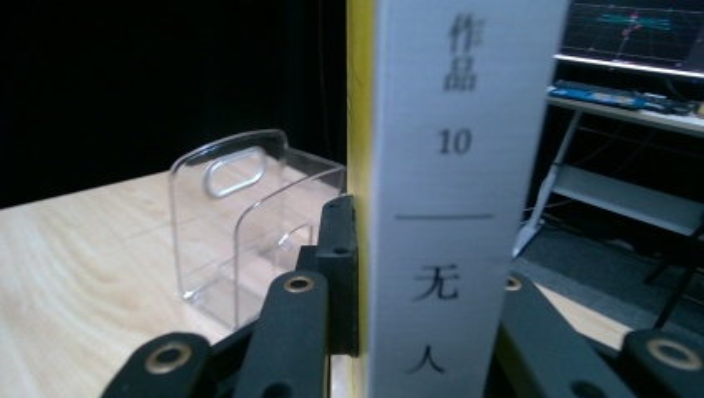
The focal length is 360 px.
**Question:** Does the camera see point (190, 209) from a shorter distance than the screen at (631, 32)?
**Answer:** Yes

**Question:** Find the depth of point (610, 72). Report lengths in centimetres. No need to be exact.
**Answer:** About 148 cm

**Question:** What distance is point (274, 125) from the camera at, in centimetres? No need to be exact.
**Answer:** About 160 cm

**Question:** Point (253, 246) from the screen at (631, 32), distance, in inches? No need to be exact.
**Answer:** About 69 in

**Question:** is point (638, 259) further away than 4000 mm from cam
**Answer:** No

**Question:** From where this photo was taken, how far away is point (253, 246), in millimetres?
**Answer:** About 295 mm

